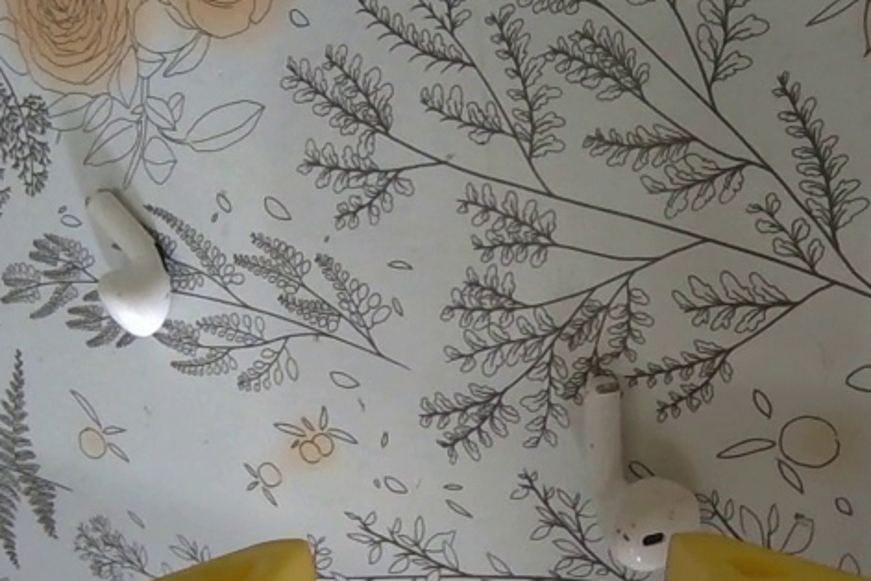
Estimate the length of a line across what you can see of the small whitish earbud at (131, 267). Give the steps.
Real size ≈ 2.9 cm
Edges: (123, 205), (140, 335)
Size in the image = sqrt((140 - 123)^2 + (335 - 205)^2) = 131 px
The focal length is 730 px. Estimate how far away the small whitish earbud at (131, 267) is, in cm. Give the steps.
Depth = focal length * real size / size in the image = 730 * 2.9 / 131 = 16.2 cm
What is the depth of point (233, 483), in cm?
16.1
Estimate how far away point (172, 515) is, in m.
0.170
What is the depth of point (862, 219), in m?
0.109
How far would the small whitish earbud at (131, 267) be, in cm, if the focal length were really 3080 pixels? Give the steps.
Depth = focal length * real size / size in the image = 3080 * 2.9 / 131 = 68.2 cm
